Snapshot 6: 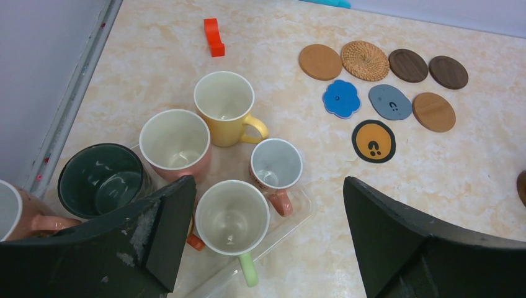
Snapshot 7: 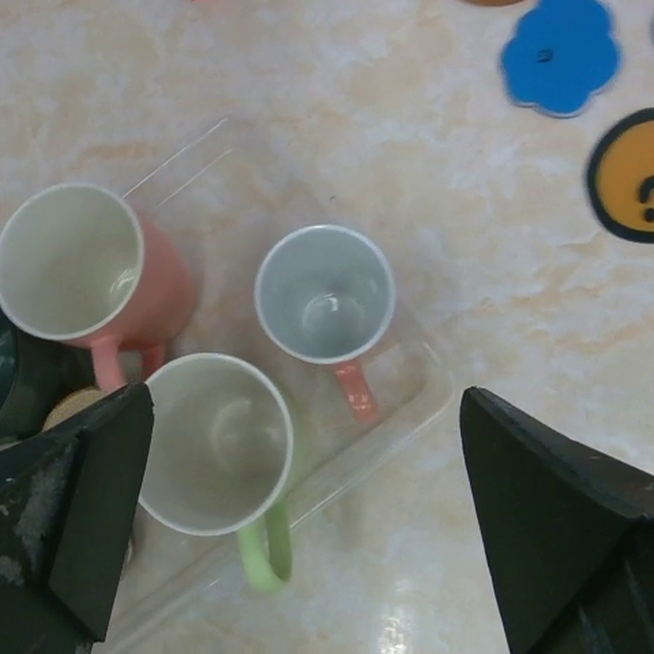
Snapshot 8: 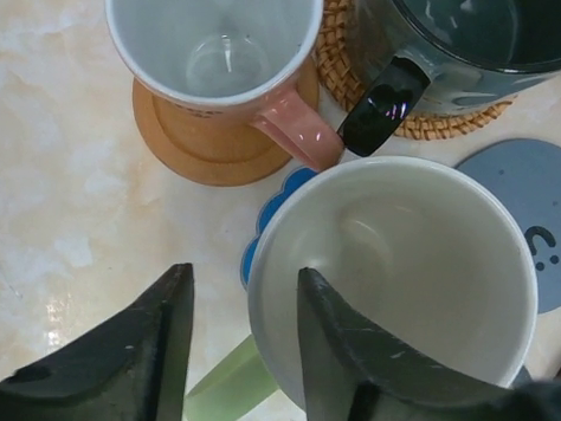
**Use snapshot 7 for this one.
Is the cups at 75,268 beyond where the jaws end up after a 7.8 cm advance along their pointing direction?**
yes

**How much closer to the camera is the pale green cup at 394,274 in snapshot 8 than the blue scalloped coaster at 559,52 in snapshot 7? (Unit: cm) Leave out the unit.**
19.4

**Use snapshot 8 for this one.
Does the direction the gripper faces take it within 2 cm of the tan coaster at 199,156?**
no

